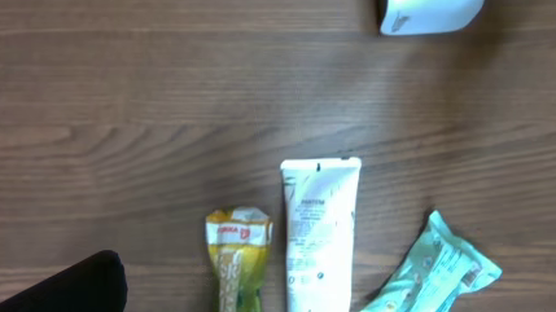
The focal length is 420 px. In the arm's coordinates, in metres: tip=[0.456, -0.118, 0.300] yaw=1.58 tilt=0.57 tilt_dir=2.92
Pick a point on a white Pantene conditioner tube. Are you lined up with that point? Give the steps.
White Pantene conditioner tube: pixel (320, 181)
Going straight down, the gripper lands at: (290, 193)
Offset right in the image ~ 0.026 m
Offset up in the image ~ 0.011 m
Image right, in the arm's axes = (cos(yaw), sin(yaw)) = (cos(1.58), sin(1.58)) = (-0.009, 1.000)
Image up, in the arm's axes = (-sin(yaw), cos(yaw)) = (-1.000, -0.009)
Move = offset right * image right + offset up * image up = 0.026 * (-0.009, 1.000) + 0.011 * (-1.000, -0.009) = (-0.011, 0.026) m
Goal = tip + move = (0.456, -0.118) + (-0.011, 0.026) = (0.445, -0.092) m
Length of the move = sqrt((-0.011)**2 + 0.026**2) = 0.028 m
Lined up (within 0.02 m)? 0.028 >= 0.02, so no
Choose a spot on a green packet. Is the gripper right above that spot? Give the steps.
Green packet: pixel (445, 269)
Going straight down, the gripper lands at: (290, 193)
Offset right in the image ~ 0.138 m
Offset up in the image ~ -0.067 m
Image right, in the arm's axes = (cos(yaw), sin(yaw)) = (cos(1.58), sin(1.58)) = (-0.009, 1.000)
Image up, in the arm's axes = (-sin(yaw), cos(yaw)) = (-1.000, -0.009)
Move = offset right * image right + offset up * image up = 0.138 * (-0.009, 1.000) + (-0.067) * (-1.000, -0.009) = (0.066, 0.139) m
Goal = tip + move = (0.456, -0.118) + (0.066, 0.139) = (0.522, 0.021) m
Length of the move = sqrt(0.066**2 + 0.139**2) = 0.154 m
Lined up (within 0.02 m)? 0.154 >= 0.02, so no
